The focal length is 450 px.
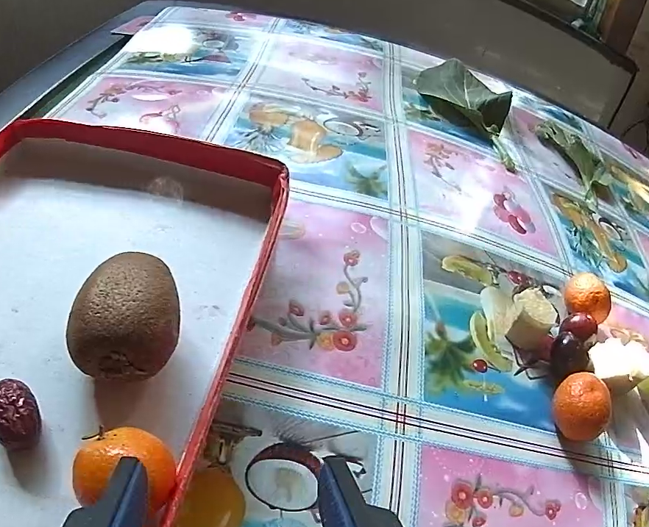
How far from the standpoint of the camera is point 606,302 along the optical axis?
261 millimetres

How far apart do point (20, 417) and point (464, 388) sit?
0.679 ft

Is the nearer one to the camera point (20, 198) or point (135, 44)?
point (20, 198)

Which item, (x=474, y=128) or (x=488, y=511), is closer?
(x=488, y=511)

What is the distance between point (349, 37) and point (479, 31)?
85.4 centimetres

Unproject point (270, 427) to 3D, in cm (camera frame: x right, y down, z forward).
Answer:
(-2.2, 6.9, 18.2)

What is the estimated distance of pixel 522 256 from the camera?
12.36 inches

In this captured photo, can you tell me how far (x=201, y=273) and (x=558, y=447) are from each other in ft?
0.708

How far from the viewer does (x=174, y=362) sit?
0.189 m

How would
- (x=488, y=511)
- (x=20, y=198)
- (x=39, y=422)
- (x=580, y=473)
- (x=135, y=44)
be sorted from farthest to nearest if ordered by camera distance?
(x=135, y=44) > (x=20, y=198) > (x=580, y=473) > (x=488, y=511) > (x=39, y=422)

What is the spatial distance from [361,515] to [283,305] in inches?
5.91

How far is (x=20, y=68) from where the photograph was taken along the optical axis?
1.182 meters

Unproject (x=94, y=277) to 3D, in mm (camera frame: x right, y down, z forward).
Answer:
(-93, 3, 168)

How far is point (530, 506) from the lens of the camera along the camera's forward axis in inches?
7.21

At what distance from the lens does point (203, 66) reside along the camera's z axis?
16.82 inches

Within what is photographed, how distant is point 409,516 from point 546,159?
0.436 metres

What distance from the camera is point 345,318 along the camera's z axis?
0.765 ft

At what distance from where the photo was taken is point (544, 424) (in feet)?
0.719

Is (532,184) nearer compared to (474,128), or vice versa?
(532,184)

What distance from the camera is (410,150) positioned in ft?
1.243

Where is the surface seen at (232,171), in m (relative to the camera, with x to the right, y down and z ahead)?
(-0.054, -0.057, 0.272)

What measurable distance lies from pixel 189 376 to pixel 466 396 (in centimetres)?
13.8

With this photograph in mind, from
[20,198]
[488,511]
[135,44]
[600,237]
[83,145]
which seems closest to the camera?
[488,511]
